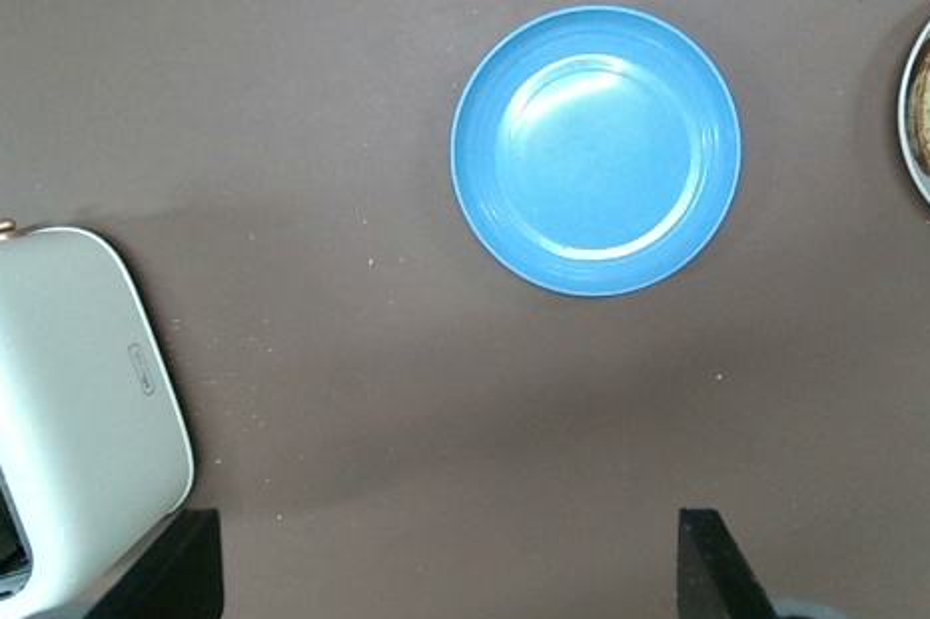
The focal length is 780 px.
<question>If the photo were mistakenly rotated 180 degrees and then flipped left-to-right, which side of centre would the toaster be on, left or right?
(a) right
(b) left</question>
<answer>(b) left</answer>
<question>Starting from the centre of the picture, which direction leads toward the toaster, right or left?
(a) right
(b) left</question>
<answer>(b) left</answer>
